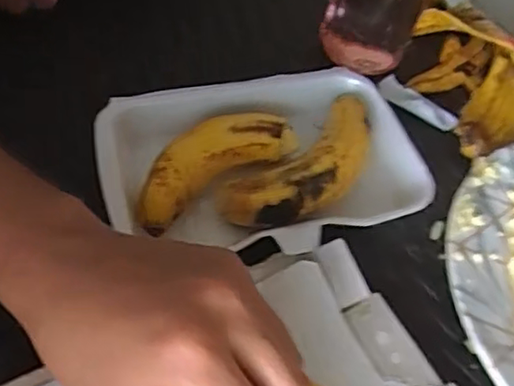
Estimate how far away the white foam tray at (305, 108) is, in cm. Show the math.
Opposite edges: (100, 188), (415, 146)
Physical span ≈ 18.0 cm
Apparent span = √((415 - 100)² + (188 - 146)²) = 318 px
Focal length ≈ 600 px
Depth = focal length · physical span / apparent span = 600 · 18.0 / 318 = 34.0 cm
